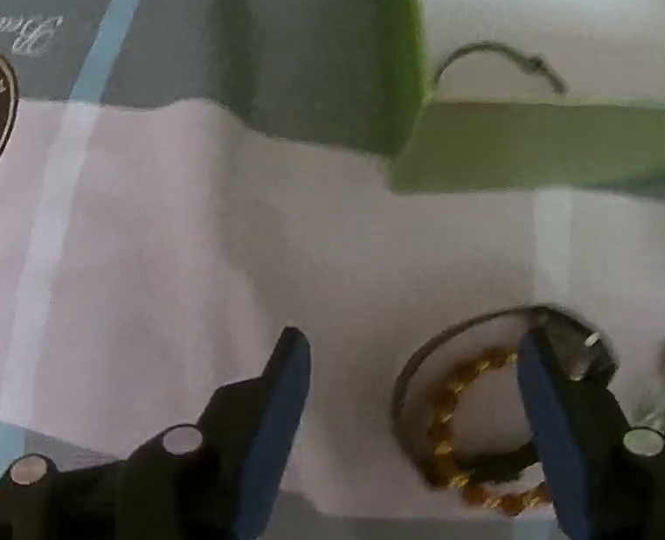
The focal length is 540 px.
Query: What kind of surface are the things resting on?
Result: They are on a slightly wrinkled cloth with pale pink and grey areas and lighter stripes.
Query: Along the viewing direction, how far away is pixel (635, 67) in centimeters? Number only.
Result: 20.9
Query: distance pixel (554, 73) and pixel (24, 340)
Measure in centimeters. Number only.
Result: 24.3
Query: What distance is there between the green box at pixel (639, 155) and pixel (55, 109) in centimeters? Number only.
Result: 23.2
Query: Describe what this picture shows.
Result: A gripper's two dark fingers with blue inner faces reach over a pale cloth, near an amber-coloured bead bracelet and a dark band, with a green box holding a thin dark loop further up.
Query: Distance of the green box at pixel (639, 155) from the lens in centimeters? Number only.
Result: 16.5
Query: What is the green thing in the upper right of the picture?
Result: A green box with a pale inside
